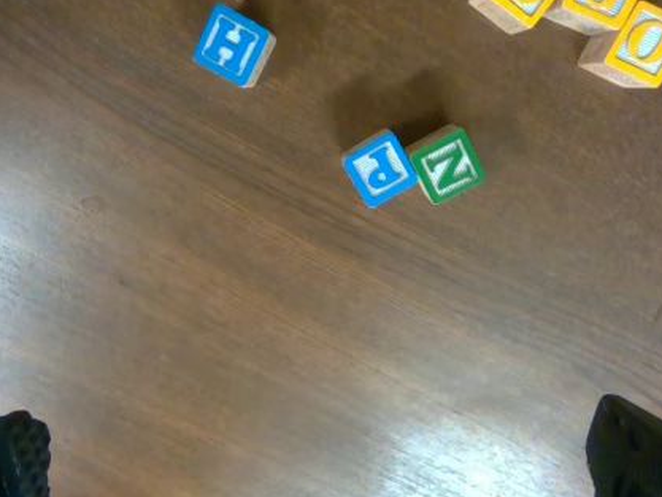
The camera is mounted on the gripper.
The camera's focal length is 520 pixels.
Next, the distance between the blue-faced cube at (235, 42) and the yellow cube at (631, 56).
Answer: 18.9 centimetres
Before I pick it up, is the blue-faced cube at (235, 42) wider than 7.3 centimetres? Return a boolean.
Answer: False
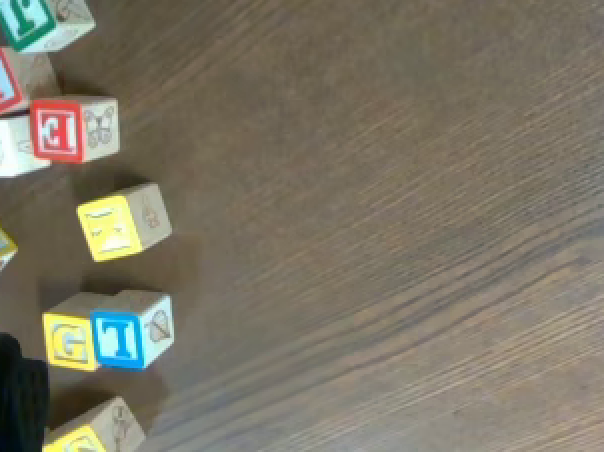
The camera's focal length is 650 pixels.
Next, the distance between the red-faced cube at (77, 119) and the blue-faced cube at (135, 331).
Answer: 11.2 centimetres
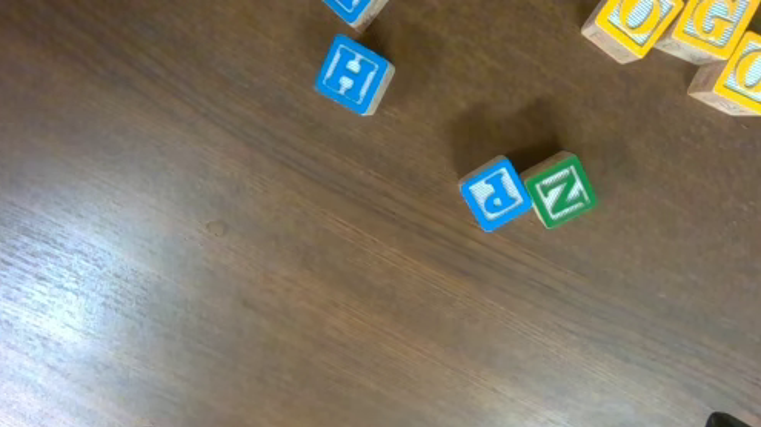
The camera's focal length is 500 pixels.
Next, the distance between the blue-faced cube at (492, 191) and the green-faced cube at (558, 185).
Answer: 3.5 centimetres
